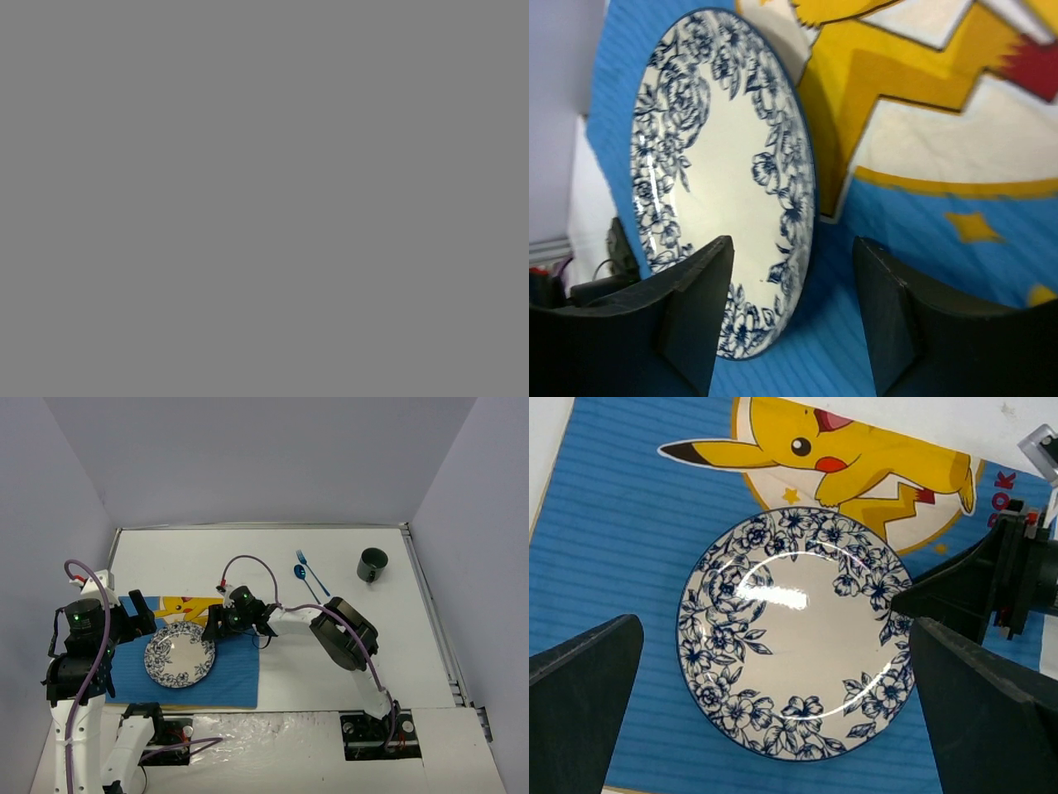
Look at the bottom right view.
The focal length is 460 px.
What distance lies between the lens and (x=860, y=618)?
1.354 ft

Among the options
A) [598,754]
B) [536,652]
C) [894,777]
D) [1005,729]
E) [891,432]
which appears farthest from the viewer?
[891,432]

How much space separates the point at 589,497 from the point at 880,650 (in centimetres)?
28.9

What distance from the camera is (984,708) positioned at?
94 millimetres

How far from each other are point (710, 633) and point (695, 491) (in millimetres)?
127

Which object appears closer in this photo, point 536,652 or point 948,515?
point 536,652

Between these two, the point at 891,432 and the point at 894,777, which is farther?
the point at 891,432

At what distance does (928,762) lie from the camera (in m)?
0.411

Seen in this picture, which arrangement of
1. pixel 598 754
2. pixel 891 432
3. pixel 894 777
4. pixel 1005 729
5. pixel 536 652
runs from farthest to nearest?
pixel 891 432 → pixel 894 777 → pixel 536 652 → pixel 598 754 → pixel 1005 729

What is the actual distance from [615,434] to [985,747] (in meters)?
0.398

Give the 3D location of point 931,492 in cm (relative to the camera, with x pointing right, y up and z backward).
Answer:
(13.5, 10.1, -44.1)

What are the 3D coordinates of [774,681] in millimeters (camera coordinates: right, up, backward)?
(-17, -73, -395)

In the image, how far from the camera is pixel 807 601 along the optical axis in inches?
16.00

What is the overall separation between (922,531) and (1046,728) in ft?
1.257

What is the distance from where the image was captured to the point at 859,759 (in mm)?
398

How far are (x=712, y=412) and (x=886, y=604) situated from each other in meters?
0.239

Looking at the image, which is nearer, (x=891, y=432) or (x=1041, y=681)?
(x=1041, y=681)

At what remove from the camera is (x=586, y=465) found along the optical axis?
1.262ft

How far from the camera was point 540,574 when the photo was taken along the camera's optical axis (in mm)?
370

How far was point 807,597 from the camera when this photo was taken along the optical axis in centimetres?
40.6

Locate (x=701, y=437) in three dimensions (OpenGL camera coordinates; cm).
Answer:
(-8.4, 14.5, -40.7)

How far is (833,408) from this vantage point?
435 mm

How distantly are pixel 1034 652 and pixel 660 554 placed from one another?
1.192 feet
